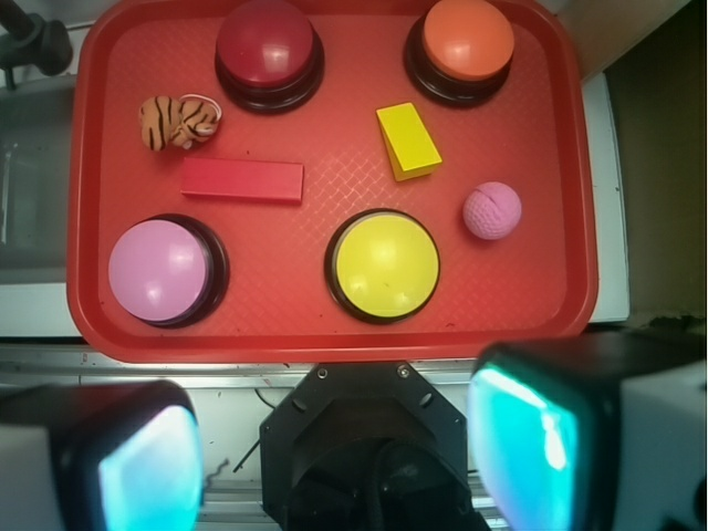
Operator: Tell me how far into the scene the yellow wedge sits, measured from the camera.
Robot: 27.5 cm
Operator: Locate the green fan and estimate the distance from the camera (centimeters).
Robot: no green fan in view
